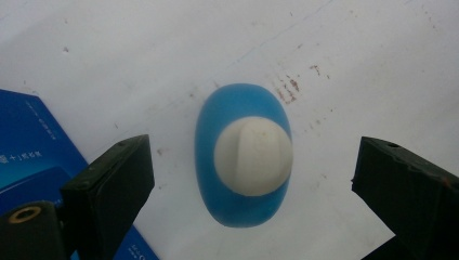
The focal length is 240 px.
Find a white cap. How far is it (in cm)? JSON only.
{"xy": [253, 148], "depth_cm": 8.6}
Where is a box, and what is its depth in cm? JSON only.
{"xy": [42, 159], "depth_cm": 20.8}
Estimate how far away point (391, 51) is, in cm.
29.5
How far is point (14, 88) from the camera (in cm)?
26.2
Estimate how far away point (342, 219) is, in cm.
30.0
